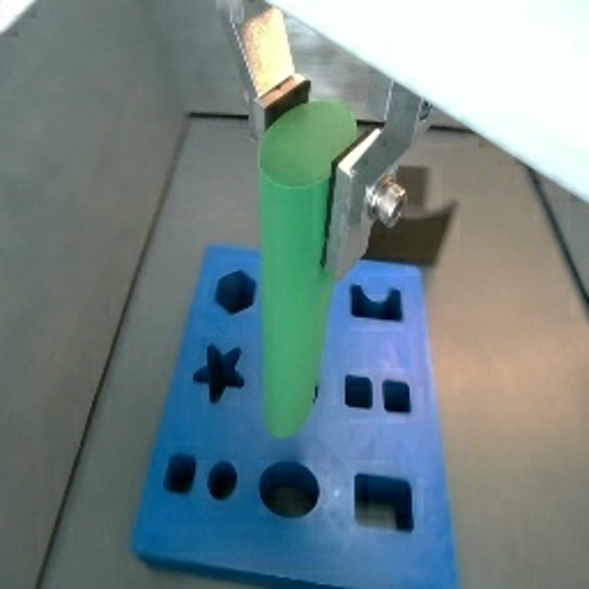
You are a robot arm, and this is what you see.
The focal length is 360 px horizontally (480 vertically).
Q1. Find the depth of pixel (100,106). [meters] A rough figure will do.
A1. about 0.44 m

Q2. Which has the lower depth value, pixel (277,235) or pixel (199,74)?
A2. pixel (277,235)

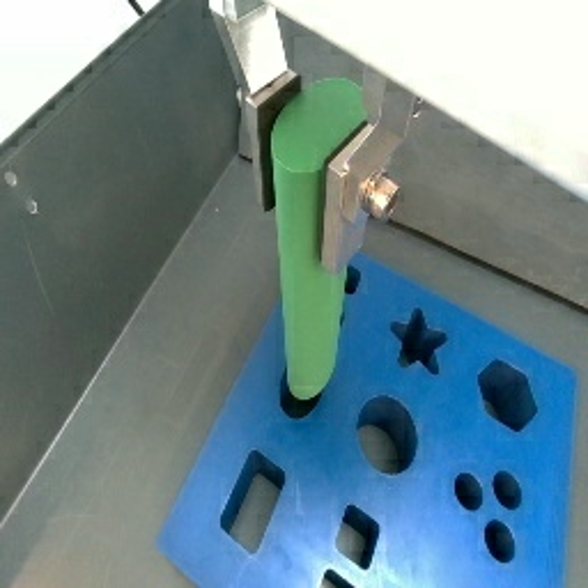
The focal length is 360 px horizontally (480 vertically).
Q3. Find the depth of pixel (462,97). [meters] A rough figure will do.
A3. about 0.07 m

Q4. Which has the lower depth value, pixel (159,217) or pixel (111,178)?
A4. pixel (111,178)

